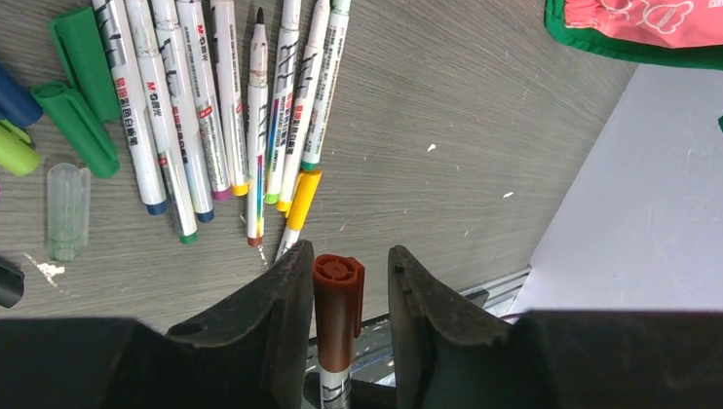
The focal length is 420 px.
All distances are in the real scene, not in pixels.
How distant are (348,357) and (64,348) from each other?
0.13m

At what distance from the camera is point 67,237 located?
0.576ft

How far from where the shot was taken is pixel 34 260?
0.18 metres

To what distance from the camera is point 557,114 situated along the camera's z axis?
0.54 metres

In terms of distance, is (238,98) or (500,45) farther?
(500,45)

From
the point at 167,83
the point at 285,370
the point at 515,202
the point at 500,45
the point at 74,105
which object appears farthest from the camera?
the point at 515,202

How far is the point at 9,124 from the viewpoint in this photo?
146 millimetres

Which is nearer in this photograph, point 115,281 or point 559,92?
point 115,281

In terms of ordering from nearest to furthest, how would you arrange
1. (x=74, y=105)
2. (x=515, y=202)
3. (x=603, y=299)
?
(x=74, y=105) → (x=515, y=202) → (x=603, y=299)

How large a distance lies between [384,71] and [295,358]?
223 mm

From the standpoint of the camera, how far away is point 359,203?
1.080 ft

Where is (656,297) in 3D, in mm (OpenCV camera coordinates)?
(494, 155, 708)

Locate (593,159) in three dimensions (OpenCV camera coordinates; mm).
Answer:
(416, -82, 754)

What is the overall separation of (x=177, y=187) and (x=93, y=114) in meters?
0.05

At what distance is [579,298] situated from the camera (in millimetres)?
787

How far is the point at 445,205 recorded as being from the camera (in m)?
0.44

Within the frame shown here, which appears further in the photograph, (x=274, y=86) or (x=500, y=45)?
(x=500, y=45)

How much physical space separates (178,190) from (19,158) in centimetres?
6.5

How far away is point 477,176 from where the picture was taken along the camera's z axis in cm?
46.1

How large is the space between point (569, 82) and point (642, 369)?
0.56 m

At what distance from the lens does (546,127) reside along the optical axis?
1.756ft

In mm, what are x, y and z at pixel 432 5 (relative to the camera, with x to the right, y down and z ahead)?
(47, -133, 277)

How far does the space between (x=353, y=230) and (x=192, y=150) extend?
168mm
